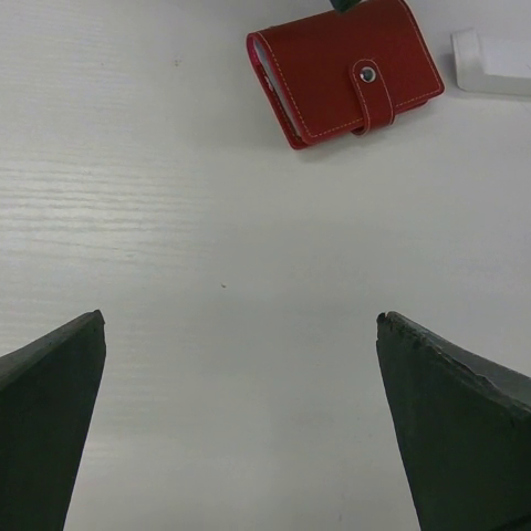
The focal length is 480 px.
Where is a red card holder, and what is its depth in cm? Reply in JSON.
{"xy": [342, 65], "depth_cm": 28.1}
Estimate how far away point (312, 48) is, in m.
0.278
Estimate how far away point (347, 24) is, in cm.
28.7
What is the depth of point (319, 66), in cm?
27.7
